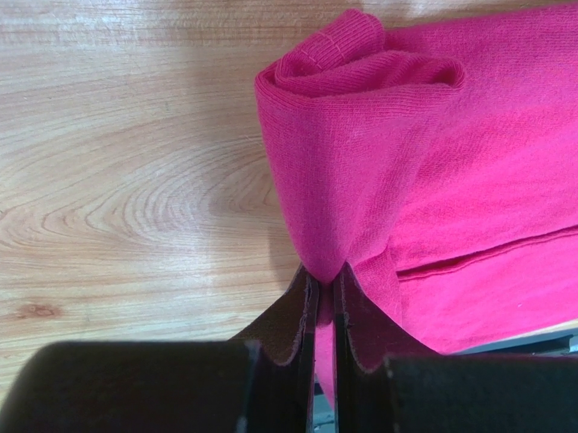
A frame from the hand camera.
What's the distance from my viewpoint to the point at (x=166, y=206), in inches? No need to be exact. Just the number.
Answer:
6
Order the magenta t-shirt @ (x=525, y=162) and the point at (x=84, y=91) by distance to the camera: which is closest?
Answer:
point at (x=84, y=91)
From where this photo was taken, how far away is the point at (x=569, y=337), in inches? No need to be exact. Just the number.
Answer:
12
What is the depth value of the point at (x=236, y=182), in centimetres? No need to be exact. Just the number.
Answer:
14
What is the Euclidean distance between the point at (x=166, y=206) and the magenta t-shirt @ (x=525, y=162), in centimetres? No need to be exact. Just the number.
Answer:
14
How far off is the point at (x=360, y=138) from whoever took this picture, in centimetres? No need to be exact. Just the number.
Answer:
11
